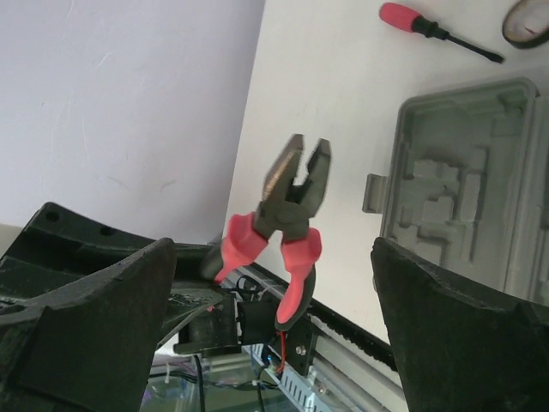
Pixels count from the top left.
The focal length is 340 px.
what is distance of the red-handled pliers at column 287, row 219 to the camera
around 16.0 cm
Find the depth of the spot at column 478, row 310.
around 7.3 cm
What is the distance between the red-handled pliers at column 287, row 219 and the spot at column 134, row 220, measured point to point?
around 60.1 cm
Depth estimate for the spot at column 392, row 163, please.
around 34.5 cm
